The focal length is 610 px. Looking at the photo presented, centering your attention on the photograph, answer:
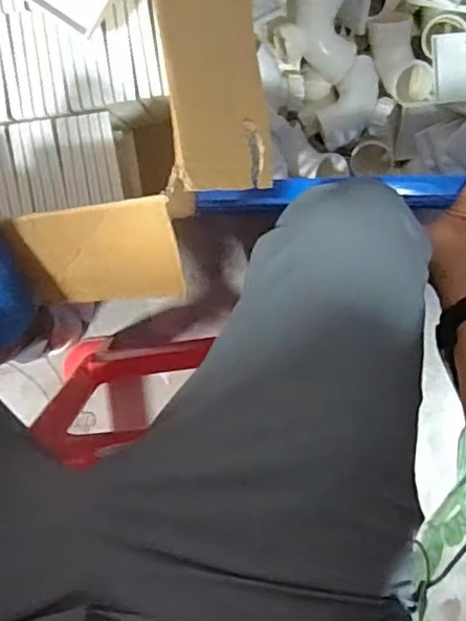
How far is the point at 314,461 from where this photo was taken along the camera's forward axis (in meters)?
0.426

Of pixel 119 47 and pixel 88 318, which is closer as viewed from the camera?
pixel 119 47

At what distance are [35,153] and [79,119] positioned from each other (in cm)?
4.5

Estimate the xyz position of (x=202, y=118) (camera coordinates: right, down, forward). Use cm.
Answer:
(-2.1, -13.3, 41.3)

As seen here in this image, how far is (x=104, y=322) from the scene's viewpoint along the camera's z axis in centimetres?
100.7

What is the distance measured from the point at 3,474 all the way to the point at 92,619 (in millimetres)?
129

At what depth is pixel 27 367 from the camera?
1.032 m

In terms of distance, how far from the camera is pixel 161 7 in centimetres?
38.2

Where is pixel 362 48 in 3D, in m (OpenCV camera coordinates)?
(0.175, -0.354, 0.795)

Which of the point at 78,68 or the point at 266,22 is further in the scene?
the point at 266,22

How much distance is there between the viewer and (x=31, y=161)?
495 mm

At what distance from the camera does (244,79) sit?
1.487ft

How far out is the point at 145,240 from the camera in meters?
0.427

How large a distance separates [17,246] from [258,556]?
0.887 feet

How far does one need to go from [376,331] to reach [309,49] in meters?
0.442

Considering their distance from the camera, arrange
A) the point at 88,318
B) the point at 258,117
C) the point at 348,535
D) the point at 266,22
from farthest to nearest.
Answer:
the point at 88,318 > the point at 266,22 > the point at 258,117 > the point at 348,535

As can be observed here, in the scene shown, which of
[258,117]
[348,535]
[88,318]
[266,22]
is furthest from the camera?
[88,318]

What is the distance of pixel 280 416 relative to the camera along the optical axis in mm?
433

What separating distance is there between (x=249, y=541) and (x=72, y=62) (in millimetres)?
389

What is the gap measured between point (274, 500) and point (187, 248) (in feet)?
2.031

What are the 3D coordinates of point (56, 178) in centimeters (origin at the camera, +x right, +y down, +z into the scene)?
(-14.3, -10.9, 49.5)

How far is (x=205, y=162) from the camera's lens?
0.415m

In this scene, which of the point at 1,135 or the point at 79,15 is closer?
the point at 79,15
